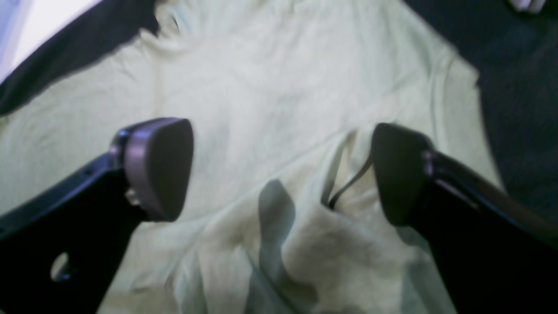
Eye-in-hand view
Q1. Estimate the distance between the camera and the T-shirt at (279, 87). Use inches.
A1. The T-shirt at (279, 87) lies at roughly 9.0 in from the camera.

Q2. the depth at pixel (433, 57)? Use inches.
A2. The image puts pixel (433, 57) at a depth of 7.3 in.

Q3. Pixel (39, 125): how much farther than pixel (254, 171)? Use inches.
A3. The depth gap between pixel (254, 171) and the farther pixel (39, 125) is 6.0 in.

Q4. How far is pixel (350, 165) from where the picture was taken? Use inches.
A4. From the viewpoint of this photo, pixel (350, 165) is 7.2 in away.

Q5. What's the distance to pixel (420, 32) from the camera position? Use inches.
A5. The z-distance from the camera to pixel (420, 32) is 7.6 in.

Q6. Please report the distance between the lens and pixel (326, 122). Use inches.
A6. Looking through the camera, pixel (326, 122) is about 7.9 in away.

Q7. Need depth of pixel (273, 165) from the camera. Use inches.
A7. The camera sees pixel (273, 165) at a depth of 8.2 in.

